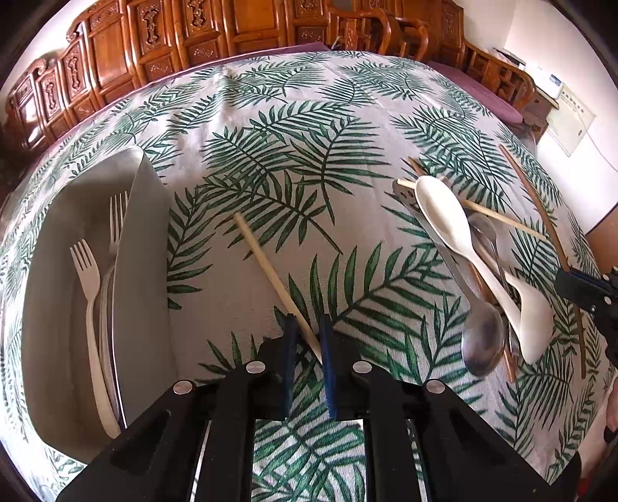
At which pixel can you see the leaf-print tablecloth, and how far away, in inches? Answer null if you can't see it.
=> [290, 128], 8.4 inches
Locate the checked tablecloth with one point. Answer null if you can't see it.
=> null
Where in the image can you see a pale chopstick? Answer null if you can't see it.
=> [267, 267]
